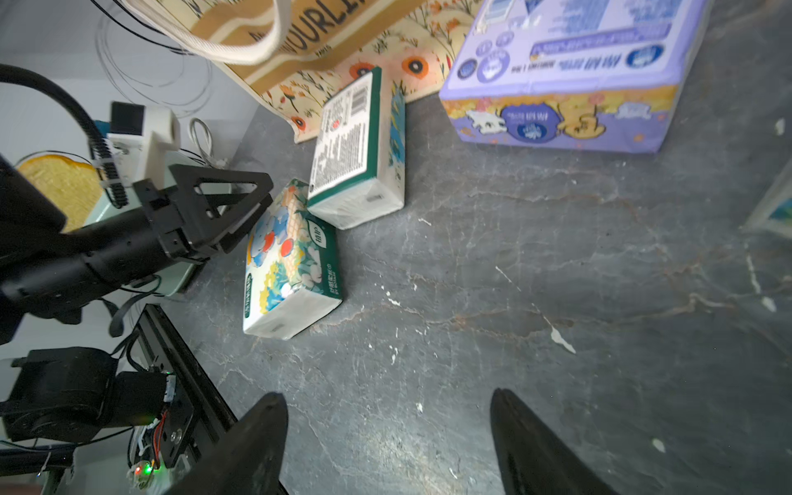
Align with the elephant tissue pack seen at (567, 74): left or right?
Right.
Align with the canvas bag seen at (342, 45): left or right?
Left.
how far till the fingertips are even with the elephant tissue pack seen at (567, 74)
0.117 meters.
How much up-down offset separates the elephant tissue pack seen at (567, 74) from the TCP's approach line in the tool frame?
0.099 meters up.
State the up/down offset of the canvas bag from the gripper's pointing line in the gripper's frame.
0.133 meters up.
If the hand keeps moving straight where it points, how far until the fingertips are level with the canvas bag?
0.273 meters.
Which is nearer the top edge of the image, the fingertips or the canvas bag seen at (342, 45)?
The canvas bag seen at (342, 45).
